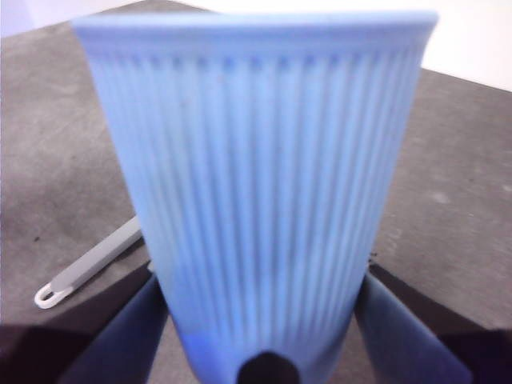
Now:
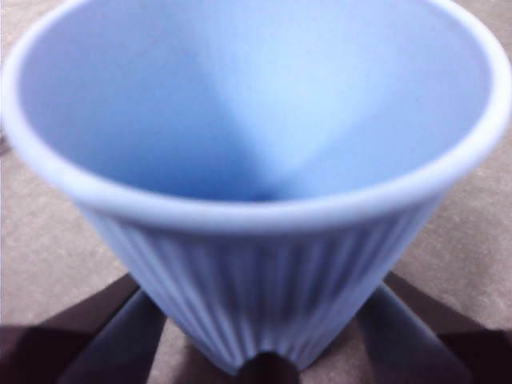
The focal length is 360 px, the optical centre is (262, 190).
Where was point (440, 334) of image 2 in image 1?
on the gripper
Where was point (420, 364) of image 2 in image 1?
on the gripper
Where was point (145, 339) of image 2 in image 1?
on the gripper
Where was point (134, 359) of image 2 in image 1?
on the gripper
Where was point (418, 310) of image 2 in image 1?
on the gripper
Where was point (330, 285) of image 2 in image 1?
on the gripper
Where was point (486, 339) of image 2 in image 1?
on the gripper
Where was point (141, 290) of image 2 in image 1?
on the gripper
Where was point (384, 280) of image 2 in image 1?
on the gripper
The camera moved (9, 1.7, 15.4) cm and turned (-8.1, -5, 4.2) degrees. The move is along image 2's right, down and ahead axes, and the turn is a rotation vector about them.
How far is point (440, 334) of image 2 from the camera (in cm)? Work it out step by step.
Match in image 1: it moves with the camera, so can't triangulate
Estimated depth: about 7.8 cm
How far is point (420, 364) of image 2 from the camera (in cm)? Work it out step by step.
Match in image 1: it moves with the camera, so can't triangulate
Estimated depth: about 8.1 cm
